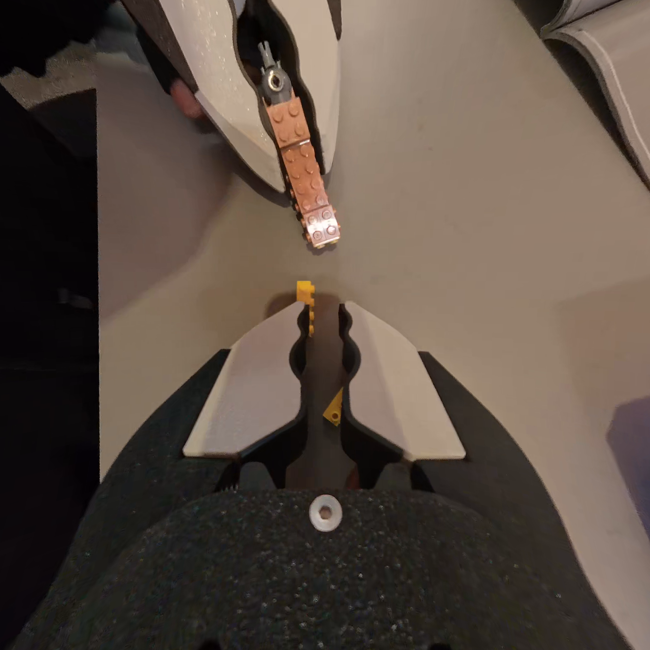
Any idea how far the surface at (247, 120) is from the surface at (241, 121)? Answer: 3 millimeters
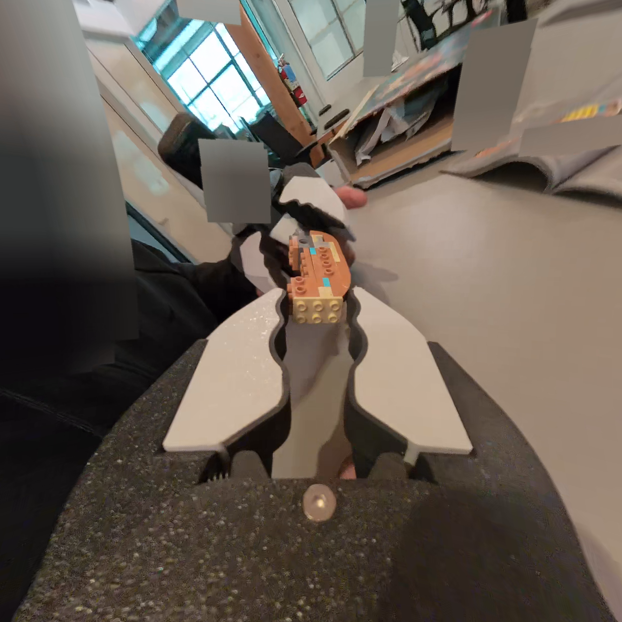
Any idea how far the surface at (180, 295) is from the surface at (191, 75)? Answer: 5682 millimeters
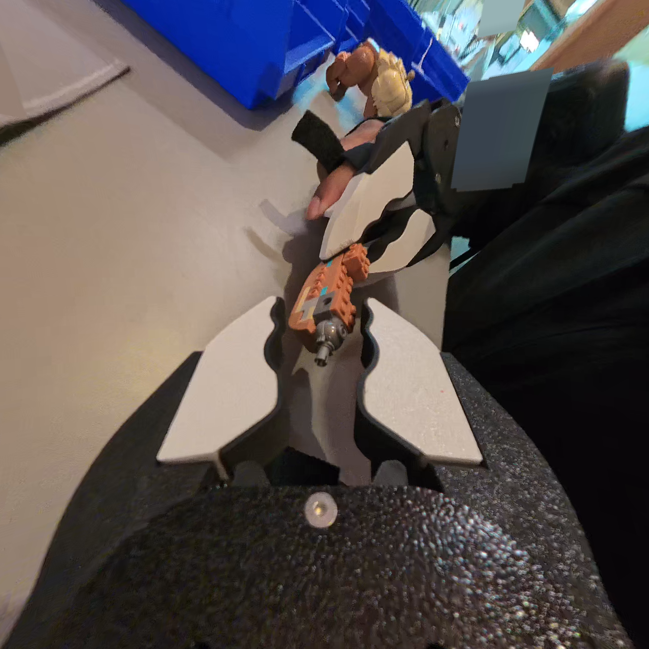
Any idea how far the surface at (523, 49) is from the surface at (410, 58)? Answer: 5513 millimeters
